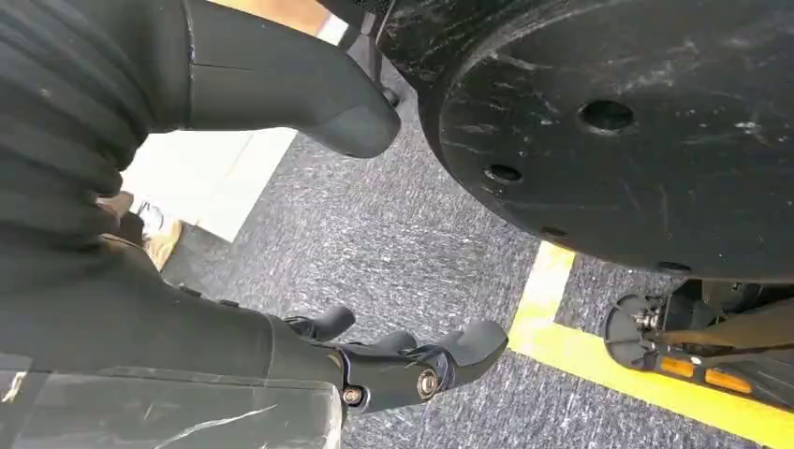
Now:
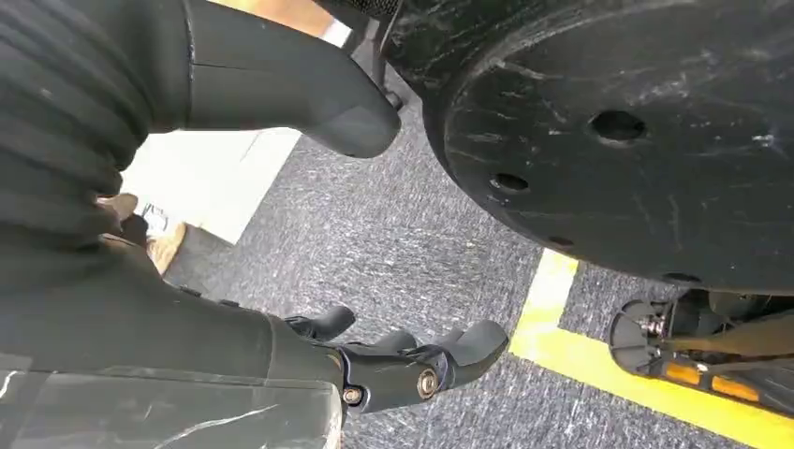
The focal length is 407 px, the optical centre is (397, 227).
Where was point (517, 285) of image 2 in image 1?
[513, 281]
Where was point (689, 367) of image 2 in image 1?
[683, 360]
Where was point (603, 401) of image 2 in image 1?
[598, 395]
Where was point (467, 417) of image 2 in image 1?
[465, 412]
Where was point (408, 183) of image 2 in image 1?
[405, 180]
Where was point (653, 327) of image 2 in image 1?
[647, 321]
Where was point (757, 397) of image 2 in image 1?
[749, 389]
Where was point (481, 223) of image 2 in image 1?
[478, 219]
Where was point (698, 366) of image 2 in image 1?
[691, 359]
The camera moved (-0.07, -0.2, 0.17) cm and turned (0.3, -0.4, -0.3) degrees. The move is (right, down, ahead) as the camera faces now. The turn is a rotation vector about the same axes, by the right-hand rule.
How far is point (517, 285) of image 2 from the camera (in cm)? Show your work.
Match in image 1: (513, 281)
Lens distortion: small
Without the rotation = (513, 281) rotated by (-0.3, 0.4, 0.3) degrees = (516, 284)
Parallax in x = 516 - 517 = -1 px, too small to triangulate
Estimated depth ≈ 66.8 cm
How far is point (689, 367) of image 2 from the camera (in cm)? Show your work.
Match in image 1: (683, 360)
Lens distortion: small
Without the rotation = (683, 360) rotated by (-0.3, 0.4, 0.3) degrees = (687, 365)
Parallax in x = 687 - 689 = -2 px, too small to triangulate
Estimated depth ≈ 46.1 cm
